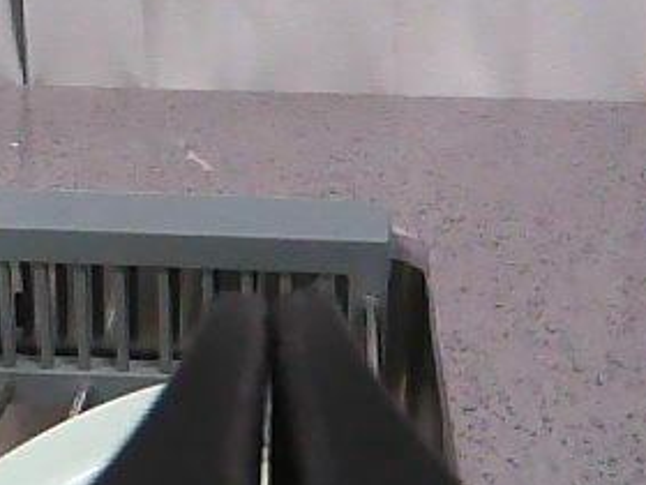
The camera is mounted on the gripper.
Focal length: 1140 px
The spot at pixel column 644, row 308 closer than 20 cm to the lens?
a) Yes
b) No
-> b)
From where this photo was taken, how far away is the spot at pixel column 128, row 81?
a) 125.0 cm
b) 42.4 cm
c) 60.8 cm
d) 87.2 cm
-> c)
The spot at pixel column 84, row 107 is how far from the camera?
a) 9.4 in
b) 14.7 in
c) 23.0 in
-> c)
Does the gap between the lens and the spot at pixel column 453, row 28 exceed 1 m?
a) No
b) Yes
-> a)
